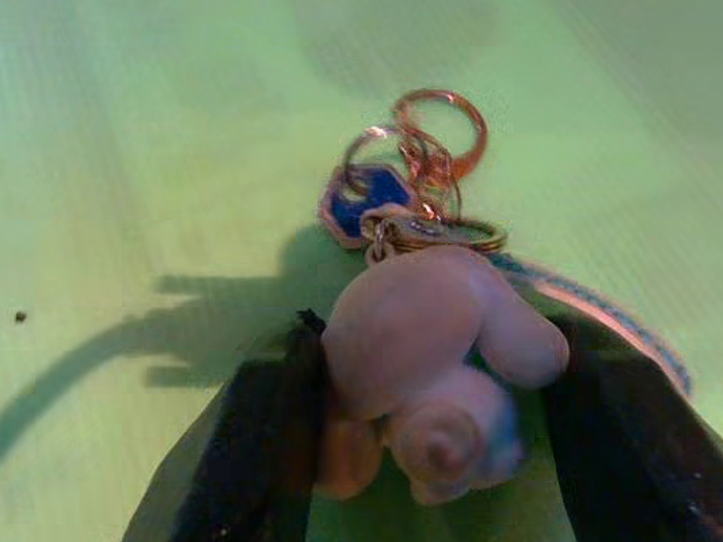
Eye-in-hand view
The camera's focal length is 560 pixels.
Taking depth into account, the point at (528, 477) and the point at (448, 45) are 118 mm apart.
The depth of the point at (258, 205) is 131 mm.
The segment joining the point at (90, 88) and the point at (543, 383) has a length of 135 mm.
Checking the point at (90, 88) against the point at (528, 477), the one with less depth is the point at (528, 477).
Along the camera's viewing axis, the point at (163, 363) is 113 mm out.
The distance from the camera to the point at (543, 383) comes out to 87 mm.
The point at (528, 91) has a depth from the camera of 149 mm.
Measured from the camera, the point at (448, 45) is 157 mm away.
